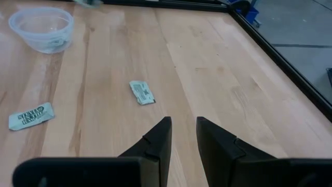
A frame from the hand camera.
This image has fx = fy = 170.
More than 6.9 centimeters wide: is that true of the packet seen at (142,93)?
no
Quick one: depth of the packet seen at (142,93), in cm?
The distance from the camera to the packet seen at (142,93) comes out to 31.6 centimeters.
